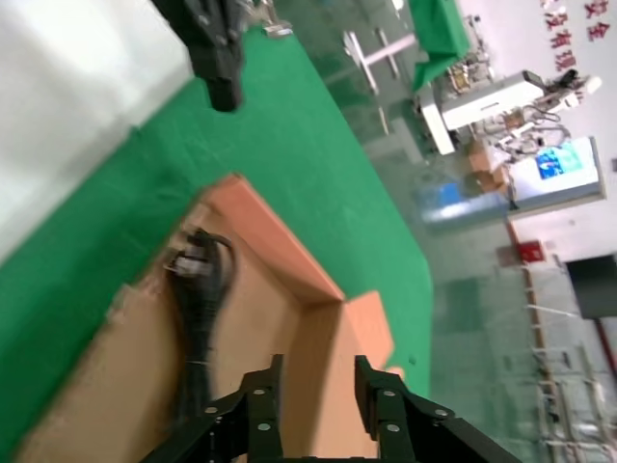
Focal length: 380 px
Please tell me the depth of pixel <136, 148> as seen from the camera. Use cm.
Its depth is about 30.1 cm.
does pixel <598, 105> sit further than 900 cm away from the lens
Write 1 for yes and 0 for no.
0
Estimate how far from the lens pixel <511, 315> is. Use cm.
Somewhere near 475.5 cm.
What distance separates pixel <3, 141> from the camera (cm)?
24.2 cm, roughly.
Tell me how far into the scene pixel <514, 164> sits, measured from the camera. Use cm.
I'd estimate 590.3 cm.
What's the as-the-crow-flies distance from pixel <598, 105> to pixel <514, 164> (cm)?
Straight line: 128.0 cm.
